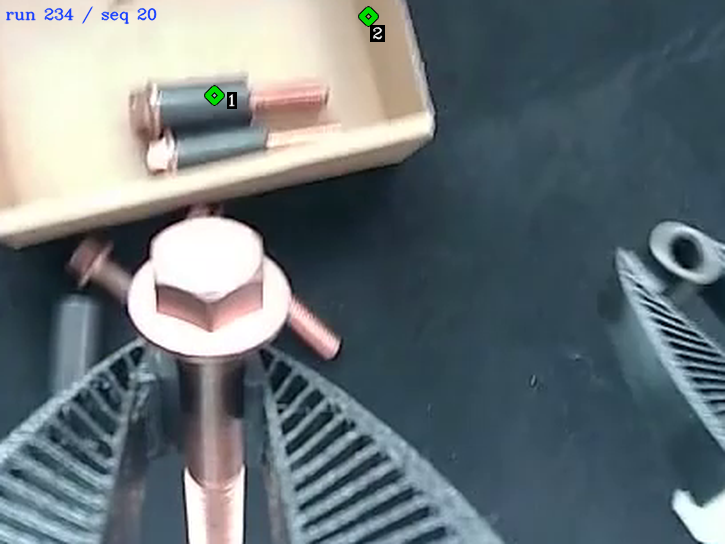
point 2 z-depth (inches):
12
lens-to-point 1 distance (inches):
11
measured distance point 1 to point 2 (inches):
3
